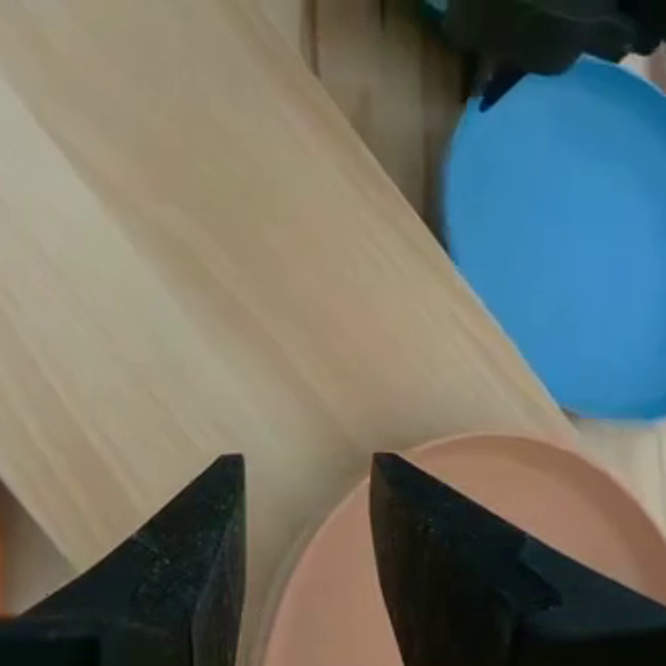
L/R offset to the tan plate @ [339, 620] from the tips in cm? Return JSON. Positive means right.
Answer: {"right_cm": 2.1}
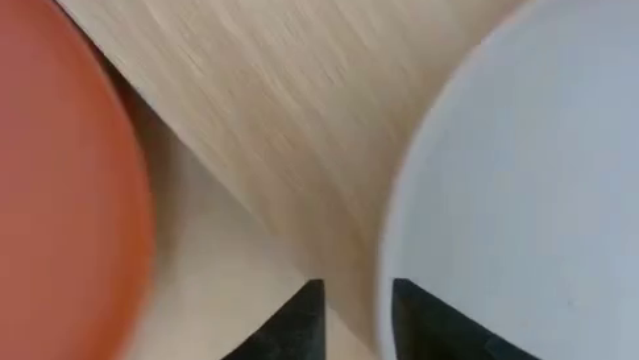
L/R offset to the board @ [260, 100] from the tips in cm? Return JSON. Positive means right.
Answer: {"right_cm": -2.9}
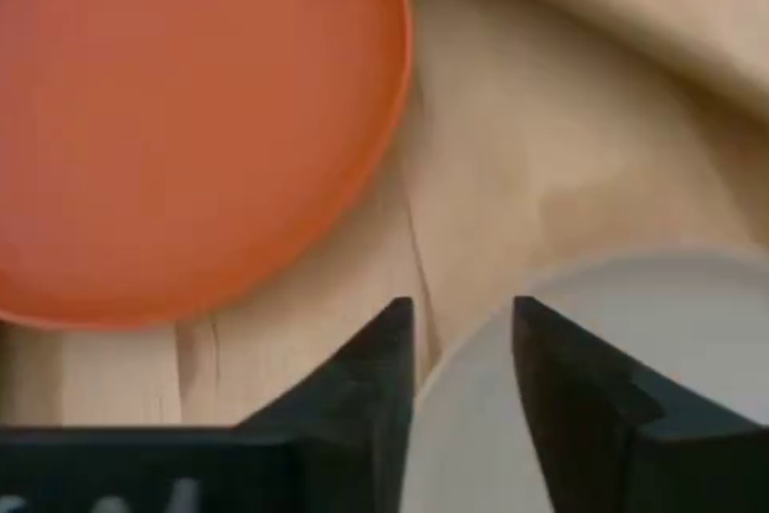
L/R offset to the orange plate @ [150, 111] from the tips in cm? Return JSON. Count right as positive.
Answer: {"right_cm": -11.9}
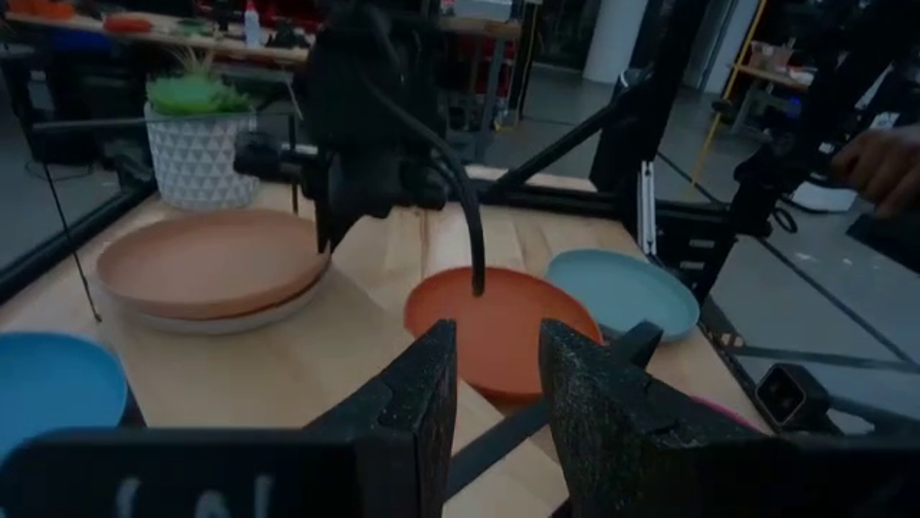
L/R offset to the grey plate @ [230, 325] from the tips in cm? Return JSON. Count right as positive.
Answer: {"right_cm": -19.7}
